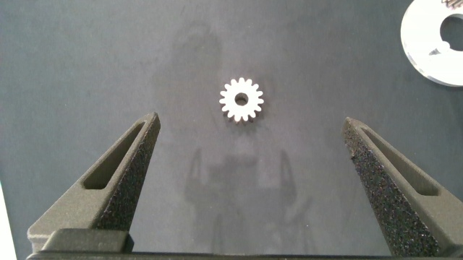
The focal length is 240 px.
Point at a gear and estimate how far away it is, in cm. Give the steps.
Position in the image: (241, 100)
Opposite edges: (228, 118), (252, 84)
Span in pixels = √((252 − 228)² + (118 − 84)²) = 42 px
Physical span ≈ 4.7 cm
Distance = focal length × physical span / span in pixels = 240 × 4.7 / 42 = 26.9 cm
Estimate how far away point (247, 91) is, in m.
0.268
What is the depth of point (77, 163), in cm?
28.9
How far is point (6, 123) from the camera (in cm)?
29.4
